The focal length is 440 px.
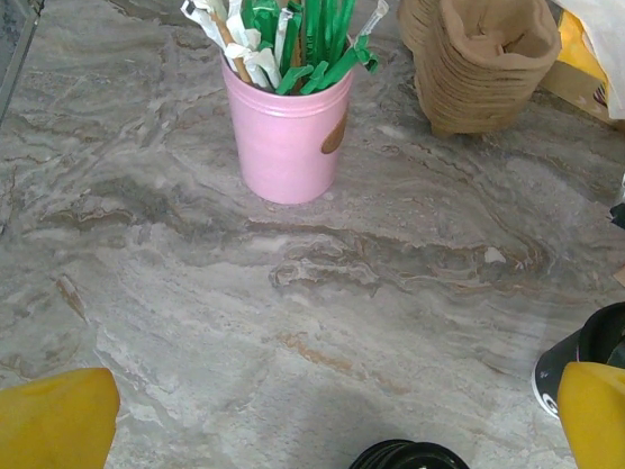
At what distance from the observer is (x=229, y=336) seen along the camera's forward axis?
1.311 ft

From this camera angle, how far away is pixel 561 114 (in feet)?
1.724

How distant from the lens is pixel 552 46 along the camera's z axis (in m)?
0.380

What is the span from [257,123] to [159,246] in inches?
6.59

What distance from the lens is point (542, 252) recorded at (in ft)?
1.456

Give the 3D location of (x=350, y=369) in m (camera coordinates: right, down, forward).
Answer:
(0.033, 0.119, 0.390)

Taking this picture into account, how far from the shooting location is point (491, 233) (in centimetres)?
45.2

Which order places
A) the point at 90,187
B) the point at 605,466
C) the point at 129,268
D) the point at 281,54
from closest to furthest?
the point at 605,466 < the point at 281,54 < the point at 129,268 < the point at 90,187

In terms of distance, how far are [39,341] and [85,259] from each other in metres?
0.081

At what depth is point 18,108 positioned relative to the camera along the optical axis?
0.503 meters

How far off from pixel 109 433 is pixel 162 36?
1.869ft

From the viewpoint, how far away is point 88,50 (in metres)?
0.546

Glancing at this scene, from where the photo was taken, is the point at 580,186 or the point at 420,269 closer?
the point at 420,269

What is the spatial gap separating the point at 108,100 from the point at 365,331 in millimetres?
390

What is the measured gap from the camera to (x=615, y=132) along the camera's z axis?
516mm

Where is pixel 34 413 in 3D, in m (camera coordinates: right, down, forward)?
(-0.045, 0.029, 0.074)

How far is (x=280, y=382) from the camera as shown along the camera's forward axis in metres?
0.384

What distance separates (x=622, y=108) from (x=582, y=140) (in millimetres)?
51

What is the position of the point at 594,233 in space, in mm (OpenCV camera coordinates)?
(300, -1, 455)

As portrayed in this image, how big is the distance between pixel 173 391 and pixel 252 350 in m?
0.073

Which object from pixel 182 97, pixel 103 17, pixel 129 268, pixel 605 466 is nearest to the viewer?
pixel 605 466

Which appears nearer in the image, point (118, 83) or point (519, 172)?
point (519, 172)

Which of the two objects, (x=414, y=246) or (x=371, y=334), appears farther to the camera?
(x=414, y=246)
